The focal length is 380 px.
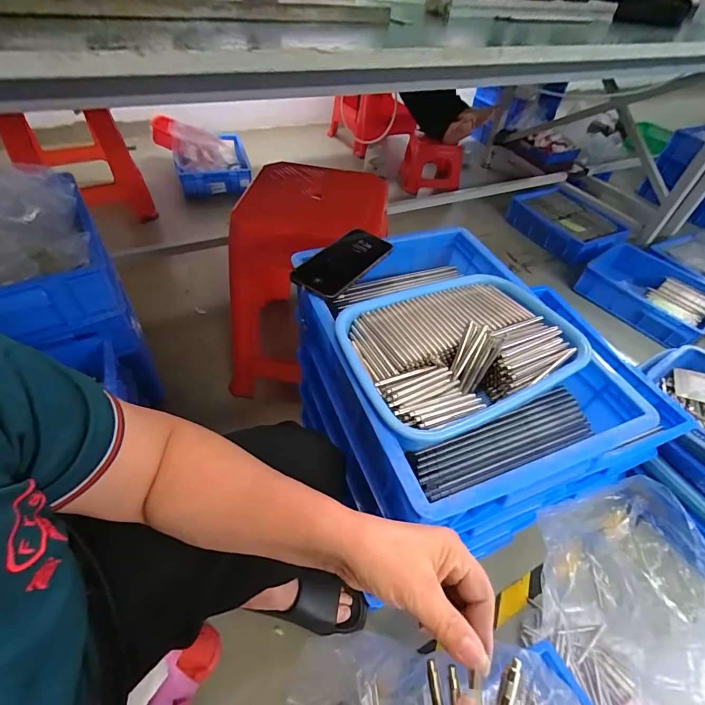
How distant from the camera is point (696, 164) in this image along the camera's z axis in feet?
4.481

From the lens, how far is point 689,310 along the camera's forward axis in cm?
129.0

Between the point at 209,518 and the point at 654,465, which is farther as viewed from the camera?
the point at 654,465

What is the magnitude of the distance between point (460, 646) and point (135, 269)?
1.271m

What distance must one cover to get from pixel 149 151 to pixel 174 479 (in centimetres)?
186.1

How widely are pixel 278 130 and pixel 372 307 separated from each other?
5.913 ft

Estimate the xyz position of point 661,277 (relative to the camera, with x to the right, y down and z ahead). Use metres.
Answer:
(1.169, -0.282, 1.440)

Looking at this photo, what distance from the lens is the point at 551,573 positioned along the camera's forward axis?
2.371 feet

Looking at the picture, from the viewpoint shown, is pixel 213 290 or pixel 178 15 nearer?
pixel 178 15

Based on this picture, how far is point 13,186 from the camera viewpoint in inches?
27.31

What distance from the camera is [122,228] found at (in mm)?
1390

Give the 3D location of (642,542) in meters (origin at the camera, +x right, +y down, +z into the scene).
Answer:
(0.609, 0.398, 0.800)

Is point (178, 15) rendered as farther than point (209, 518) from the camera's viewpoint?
Yes

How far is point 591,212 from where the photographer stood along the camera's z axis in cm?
174.5

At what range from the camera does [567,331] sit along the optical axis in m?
0.477

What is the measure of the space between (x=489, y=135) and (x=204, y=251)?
182.5 centimetres

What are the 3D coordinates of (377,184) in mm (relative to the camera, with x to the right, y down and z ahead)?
(54, -358, 815)

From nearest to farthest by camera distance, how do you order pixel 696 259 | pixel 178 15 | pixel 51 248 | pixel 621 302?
pixel 178 15, pixel 51 248, pixel 621 302, pixel 696 259

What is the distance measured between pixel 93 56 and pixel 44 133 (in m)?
1.843

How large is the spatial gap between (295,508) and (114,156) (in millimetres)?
1374

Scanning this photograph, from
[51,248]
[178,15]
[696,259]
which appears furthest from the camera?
[696,259]

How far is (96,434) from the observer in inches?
10.38

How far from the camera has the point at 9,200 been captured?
0.683 meters
